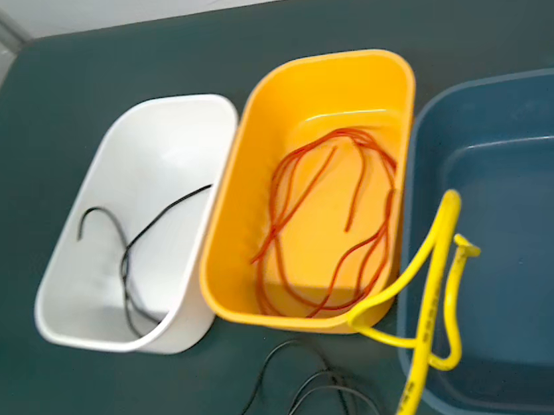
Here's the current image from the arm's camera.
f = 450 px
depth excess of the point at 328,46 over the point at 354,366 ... 19.7 centimeters
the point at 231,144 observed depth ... 44.2 centimeters
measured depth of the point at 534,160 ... 35.1 centimeters
